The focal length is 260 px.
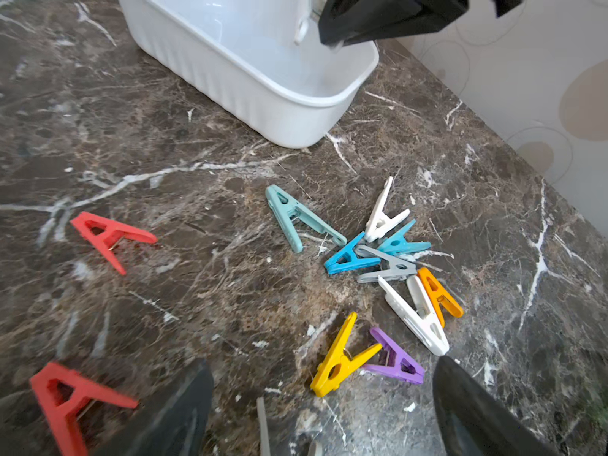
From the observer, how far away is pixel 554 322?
9.70 inches

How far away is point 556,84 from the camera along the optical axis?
1.209ft

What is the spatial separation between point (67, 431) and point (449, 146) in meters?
0.425

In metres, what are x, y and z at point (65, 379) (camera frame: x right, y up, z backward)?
(-0.120, -0.072, -0.138)

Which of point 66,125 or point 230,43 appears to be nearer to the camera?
point 66,125

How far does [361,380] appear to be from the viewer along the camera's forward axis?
0.587 feet

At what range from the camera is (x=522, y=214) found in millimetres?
314

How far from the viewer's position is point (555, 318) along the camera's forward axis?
0.249 meters

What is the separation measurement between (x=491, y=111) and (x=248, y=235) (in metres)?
0.503

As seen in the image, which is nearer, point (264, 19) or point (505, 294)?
point (505, 294)

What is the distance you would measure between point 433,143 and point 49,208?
1.267 ft

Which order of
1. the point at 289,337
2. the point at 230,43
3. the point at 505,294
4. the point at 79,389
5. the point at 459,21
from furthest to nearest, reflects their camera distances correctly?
1. the point at 459,21
2. the point at 230,43
3. the point at 505,294
4. the point at 289,337
5. the point at 79,389

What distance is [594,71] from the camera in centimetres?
33.5

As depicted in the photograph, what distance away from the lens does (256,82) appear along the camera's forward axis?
0.669 feet

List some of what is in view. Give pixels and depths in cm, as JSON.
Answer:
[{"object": "bench", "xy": [196, 295], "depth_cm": 17.8}]

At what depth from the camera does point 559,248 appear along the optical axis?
0.989 ft

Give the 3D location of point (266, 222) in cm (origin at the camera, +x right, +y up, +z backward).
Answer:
(-3.0, 0.4, -21.7)

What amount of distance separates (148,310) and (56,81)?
0.207 m
